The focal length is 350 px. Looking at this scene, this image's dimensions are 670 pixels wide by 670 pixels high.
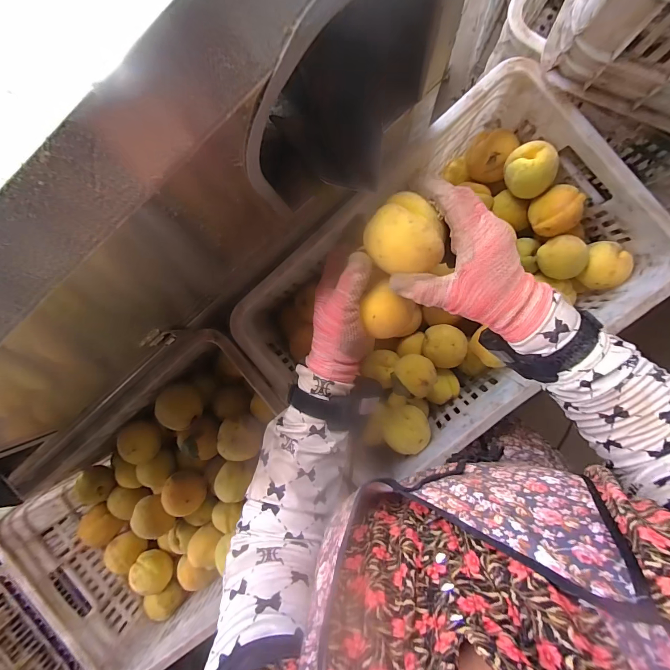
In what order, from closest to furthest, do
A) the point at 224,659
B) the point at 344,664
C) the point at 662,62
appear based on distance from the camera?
the point at 344,664 → the point at 224,659 → the point at 662,62

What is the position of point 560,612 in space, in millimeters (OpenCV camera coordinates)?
(113, 140, 174)

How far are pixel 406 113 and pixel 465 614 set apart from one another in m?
0.441

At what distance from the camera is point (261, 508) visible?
0.342 meters

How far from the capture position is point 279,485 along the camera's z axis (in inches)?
13.46

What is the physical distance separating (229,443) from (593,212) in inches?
25.86

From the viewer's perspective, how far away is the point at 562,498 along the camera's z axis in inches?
9.73

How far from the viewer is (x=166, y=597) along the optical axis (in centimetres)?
66.7

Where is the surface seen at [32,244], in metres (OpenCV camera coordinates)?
(-0.179, -0.054, 0.205)

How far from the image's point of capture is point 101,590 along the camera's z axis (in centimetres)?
64.4

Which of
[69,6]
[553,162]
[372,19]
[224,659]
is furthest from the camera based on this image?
[69,6]

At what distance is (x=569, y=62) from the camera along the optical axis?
1.316 feet

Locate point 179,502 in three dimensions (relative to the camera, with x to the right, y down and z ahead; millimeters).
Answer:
(-259, 278, 573)

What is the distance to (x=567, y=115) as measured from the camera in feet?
1.431

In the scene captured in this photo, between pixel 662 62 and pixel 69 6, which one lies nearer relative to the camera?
pixel 662 62

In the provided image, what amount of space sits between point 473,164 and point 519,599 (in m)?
0.561

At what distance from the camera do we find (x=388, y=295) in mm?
323

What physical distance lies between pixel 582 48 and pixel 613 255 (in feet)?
0.855

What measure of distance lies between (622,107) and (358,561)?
0.573 metres

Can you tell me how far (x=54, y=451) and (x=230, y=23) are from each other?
0.585 metres

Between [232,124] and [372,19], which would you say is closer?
[232,124]

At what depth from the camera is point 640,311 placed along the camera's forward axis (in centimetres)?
43.0

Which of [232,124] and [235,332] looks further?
[235,332]
